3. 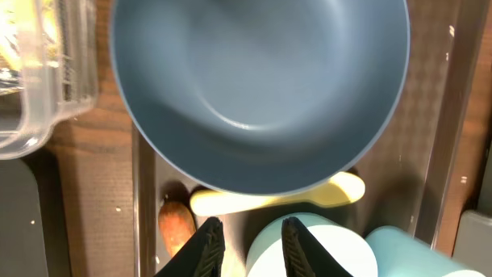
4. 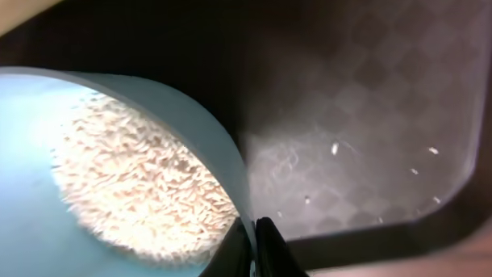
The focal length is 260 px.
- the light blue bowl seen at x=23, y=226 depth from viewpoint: 12.6 cm
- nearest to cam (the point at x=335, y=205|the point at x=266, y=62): the point at x=266, y=62
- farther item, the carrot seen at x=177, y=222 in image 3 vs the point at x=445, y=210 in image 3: the point at x=445, y=210 in image 3
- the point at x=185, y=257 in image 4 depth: 14.2 cm
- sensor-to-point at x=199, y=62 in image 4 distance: 11.1 cm
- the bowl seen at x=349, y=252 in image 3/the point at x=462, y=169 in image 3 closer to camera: the bowl seen at x=349, y=252 in image 3
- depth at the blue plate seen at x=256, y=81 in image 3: 21.9 cm
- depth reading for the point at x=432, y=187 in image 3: 27.0 cm
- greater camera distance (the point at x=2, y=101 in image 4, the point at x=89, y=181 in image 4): the point at x=89, y=181 in image 4
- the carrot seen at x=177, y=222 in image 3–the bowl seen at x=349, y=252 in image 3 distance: 14.5 cm
